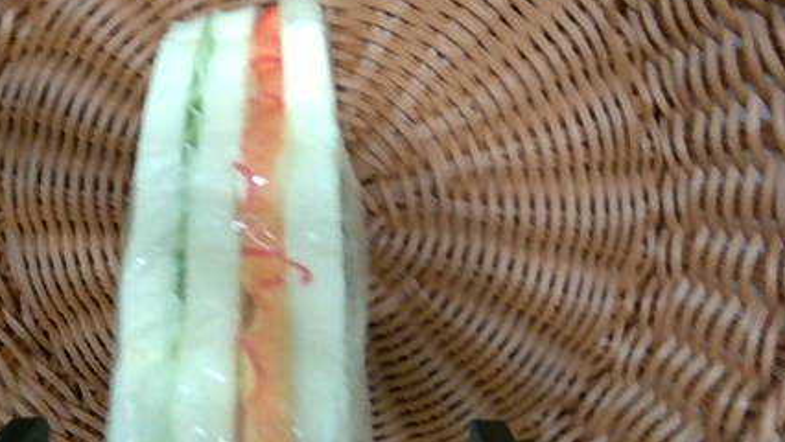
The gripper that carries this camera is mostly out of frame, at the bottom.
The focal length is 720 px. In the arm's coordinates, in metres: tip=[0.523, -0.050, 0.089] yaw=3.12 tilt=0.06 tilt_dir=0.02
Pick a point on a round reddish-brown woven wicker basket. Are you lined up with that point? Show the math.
Round reddish-brown woven wicker basket: pixel (607, 120)
Spot straight below the gripper: (265, 431)
Gap right in the picture ≈ 0.098 m
Gap up in the picture ≈ 0.066 m
Picture right, in the arm's axes = (cos(yaw), sin(yaw)) = (cos(3.12), sin(3.12)) = (-1.000, 0.022)
Picture up, in the arm's axes = (-sin(yaw), cos(yaw)) = (-0.022, -1.000)
Move = gap right × picture right + gap up × picture up = 0.098 × (-1.000, 0.022) + 0.066 × (-0.022, -1.000) = (-0.099, -0.064) m
Target = tip + move = (0.523, -0.050) + (-0.099, -0.064) = (0.424, -0.114) m
Length of the move = √((-0.099)² + (-0.064)²) = 0.118 m
Lined up (within 0.02 m)? 0.118 ≥ 0.02, so no
